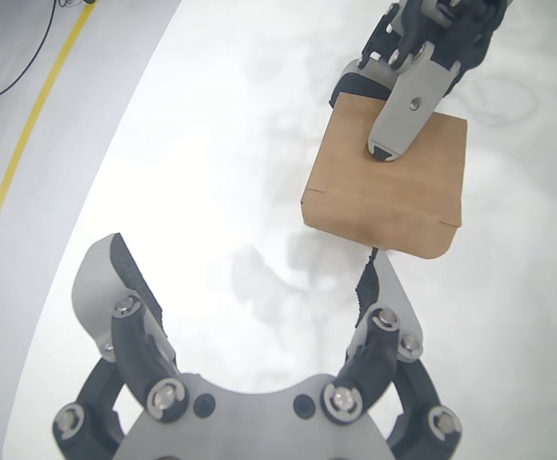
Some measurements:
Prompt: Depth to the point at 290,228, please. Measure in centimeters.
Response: 24.0 centimeters

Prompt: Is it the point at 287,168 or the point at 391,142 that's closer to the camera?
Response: The point at 391,142

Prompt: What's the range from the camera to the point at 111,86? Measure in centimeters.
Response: 110.6 centimeters

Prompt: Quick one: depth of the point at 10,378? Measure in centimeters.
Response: 105.0 centimeters

